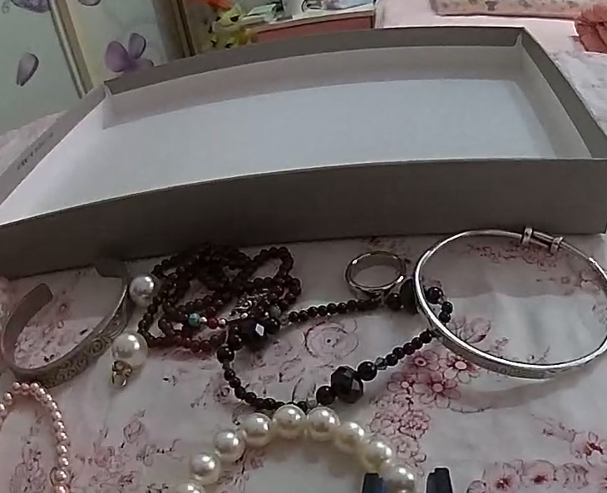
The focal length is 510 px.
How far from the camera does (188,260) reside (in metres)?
0.207

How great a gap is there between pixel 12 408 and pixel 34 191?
0.182m

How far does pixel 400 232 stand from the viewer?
7.71 inches

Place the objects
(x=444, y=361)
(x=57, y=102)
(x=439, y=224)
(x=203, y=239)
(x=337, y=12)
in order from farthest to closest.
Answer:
(x=337, y=12) > (x=57, y=102) > (x=203, y=239) > (x=439, y=224) > (x=444, y=361)

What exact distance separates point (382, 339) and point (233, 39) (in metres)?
2.121

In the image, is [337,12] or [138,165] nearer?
[138,165]

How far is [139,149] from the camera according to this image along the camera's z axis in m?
0.329

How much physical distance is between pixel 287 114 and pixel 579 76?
20.7cm

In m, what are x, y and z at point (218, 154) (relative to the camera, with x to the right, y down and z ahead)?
(-0.050, -0.054, 0.293)

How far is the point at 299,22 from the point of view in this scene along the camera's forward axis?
73.08 inches

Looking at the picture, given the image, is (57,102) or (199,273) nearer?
(199,273)

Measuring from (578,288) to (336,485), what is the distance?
0.352 ft

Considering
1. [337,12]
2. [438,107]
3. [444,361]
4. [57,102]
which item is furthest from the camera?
[337,12]

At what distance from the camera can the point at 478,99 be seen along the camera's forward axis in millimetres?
292

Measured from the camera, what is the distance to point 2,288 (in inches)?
9.48

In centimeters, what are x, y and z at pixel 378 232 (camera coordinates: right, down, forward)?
(2.9, -0.6, 19.7)

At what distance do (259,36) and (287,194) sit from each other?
192.7 centimetres

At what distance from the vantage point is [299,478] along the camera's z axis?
0.127 m

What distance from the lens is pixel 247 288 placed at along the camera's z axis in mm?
188

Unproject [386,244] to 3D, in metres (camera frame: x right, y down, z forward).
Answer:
(0.032, -0.001, 0.197)

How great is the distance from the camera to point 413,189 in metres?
0.182

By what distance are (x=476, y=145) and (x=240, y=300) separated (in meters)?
0.144

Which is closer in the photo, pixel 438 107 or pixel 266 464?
pixel 266 464
